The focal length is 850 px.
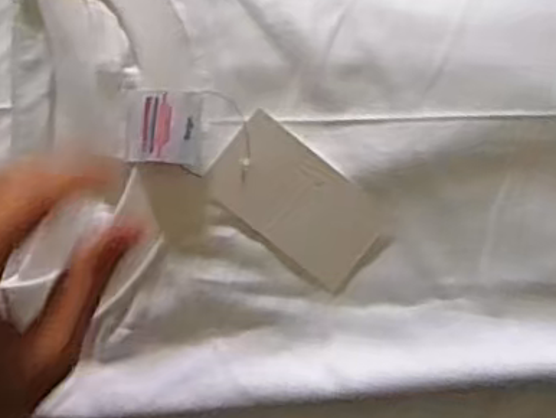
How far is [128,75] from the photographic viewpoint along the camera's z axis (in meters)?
0.397

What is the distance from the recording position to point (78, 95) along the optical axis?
402mm

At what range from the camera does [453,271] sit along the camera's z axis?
38.8 centimetres

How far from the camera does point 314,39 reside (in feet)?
1.307

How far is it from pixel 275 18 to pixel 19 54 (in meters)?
0.122

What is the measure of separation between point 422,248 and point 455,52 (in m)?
0.093

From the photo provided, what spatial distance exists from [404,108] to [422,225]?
0.181 ft

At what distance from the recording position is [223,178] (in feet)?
1.298

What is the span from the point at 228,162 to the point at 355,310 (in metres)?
0.090

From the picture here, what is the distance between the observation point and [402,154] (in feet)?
1.268

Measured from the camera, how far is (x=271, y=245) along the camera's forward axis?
0.394m

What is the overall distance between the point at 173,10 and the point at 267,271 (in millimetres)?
131

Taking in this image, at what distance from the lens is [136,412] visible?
1.278 ft

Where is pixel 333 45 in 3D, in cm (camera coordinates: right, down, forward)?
(2.6, -7.7, 39.7)

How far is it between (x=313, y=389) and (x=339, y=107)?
130 mm

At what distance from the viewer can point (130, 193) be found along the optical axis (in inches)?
15.67

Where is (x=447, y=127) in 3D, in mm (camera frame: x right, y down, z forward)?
(78, -37, 383)

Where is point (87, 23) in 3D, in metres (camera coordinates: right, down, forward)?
(-0.088, -0.086, 0.404)
